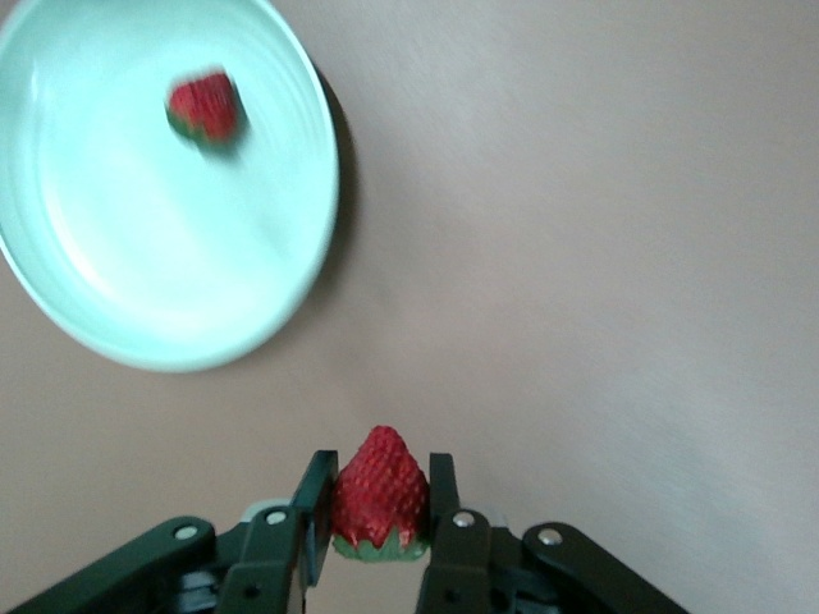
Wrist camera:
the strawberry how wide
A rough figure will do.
27 mm
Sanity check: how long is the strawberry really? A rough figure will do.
39 mm
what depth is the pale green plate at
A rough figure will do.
268 mm
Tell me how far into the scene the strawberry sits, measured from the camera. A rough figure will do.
133 mm
